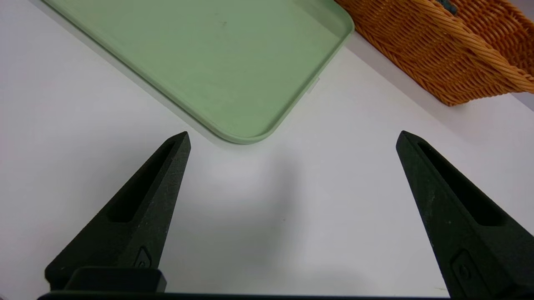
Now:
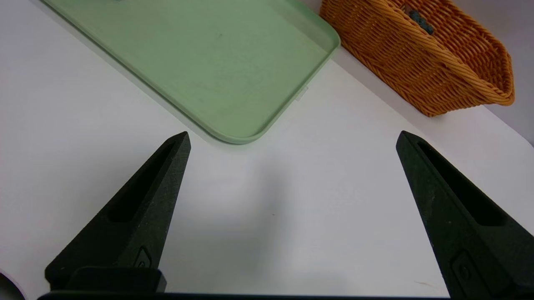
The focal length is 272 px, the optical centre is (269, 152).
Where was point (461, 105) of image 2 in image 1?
[486, 93]
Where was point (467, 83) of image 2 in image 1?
[495, 70]
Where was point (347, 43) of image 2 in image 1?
[361, 28]
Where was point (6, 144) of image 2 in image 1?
out of view
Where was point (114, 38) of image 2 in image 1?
[110, 30]
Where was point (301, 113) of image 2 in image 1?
[312, 106]
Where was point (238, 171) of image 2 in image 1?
[245, 173]
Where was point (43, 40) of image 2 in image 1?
[33, 35]
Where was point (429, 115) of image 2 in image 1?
[449, 104]
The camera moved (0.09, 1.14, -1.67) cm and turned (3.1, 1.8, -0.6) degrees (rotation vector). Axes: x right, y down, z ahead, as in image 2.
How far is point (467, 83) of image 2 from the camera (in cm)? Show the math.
Same point in image 1: (495, 70)
Lens distortion: small
Corrected for the turn = (495, 70) rotated by (-3.1, -1.8, 0.6) degrees = (479, 90)
Parallax in x = 479 - 467 = 12 px
Pixels from centre = 479 - 269 = 210 px
Depth = (focal length * move right - pixels from centre * move ahead) / parallax = (272 * 0.09 - 210 * (-1.67)) / 12 = (24.48 - (-350.7)) / 12 = 375.18 / 12 = 31.3 cm
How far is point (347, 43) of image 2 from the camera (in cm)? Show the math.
Same point in image 1: (361, 28)
Lens distortion: small
Corrected for the turn = (361, 28) rotated by (-3.1, -1.8, 0.6) degrees = (351, 47)
Parallax in x = 351 - 347 = 4 px, too small to triangulate
Estimated depth: about 38.9 cm
